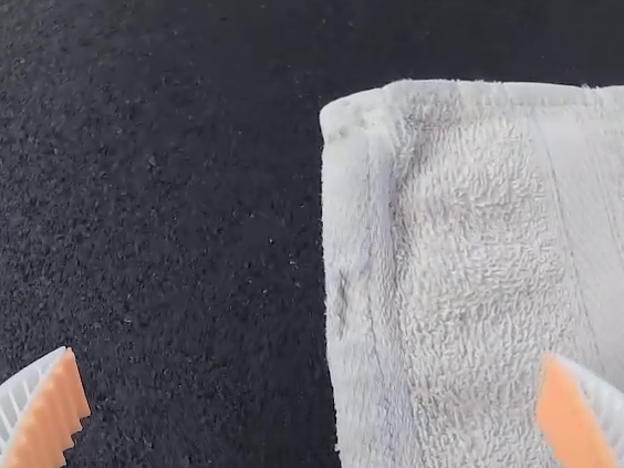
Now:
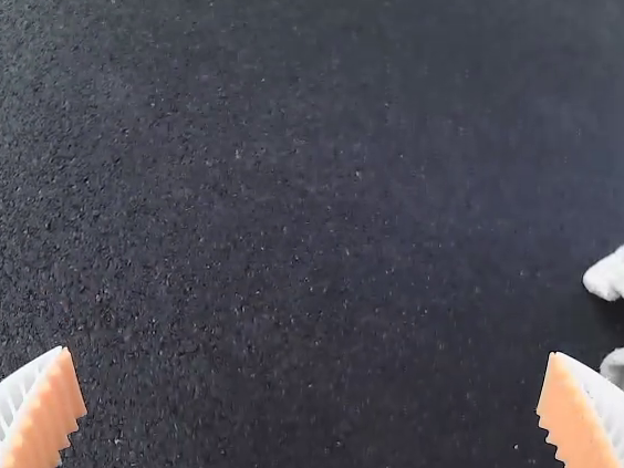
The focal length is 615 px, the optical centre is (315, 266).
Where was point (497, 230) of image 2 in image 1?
out of view
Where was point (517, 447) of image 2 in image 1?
out of view
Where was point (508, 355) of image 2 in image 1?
out of view
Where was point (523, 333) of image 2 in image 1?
out of view
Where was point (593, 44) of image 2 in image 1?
out of view
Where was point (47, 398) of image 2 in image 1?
on the gripper
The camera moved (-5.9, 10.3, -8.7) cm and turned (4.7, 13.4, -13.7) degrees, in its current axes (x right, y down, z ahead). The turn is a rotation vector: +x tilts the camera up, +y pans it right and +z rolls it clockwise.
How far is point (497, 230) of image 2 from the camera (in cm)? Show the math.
Same point in image 1: out of view, so can't triangulate
Estimated depth ~ 21.1 cm
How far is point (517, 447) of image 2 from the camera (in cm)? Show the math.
Same point in image 1: out of view, so can't triangulate
Estimated depth ~ 17.6 cm
